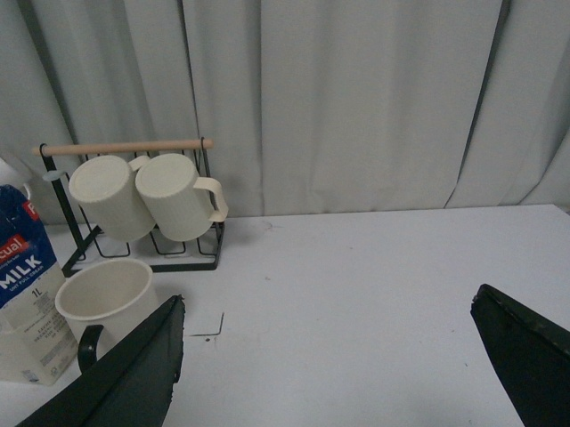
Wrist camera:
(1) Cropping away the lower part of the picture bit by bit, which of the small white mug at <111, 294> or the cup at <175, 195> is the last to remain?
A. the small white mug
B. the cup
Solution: B
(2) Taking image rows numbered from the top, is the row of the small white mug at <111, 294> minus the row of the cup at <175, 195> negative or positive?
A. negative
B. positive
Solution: B
